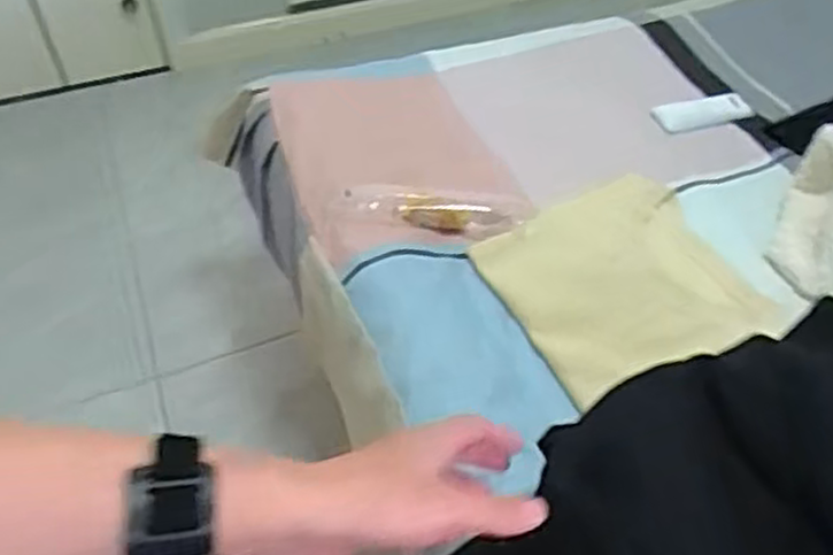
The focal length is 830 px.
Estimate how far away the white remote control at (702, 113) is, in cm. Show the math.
Opposite edges: (655, 122), (748, 104)
True size parallel to the image plane ~ 12.3 cm
Size in the image = sqrt((748 - 655)**2 + (122 - 104)**2) = 95 px
Distance = focal length * true size / size in the image = 830 * 12.3 / 95 = 107.5 cm
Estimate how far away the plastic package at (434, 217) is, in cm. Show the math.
Opposite edges: (339, 207), (523, 222)
True size parallel to the image plane ~ 19.0 cm
Size in the image = sqrt((523 - 339)**2 + (222 - 207)**2) = 185 px
Distance = focal length * true size / size in the image = 830 * 19.0 / 185 = 85.2 cm
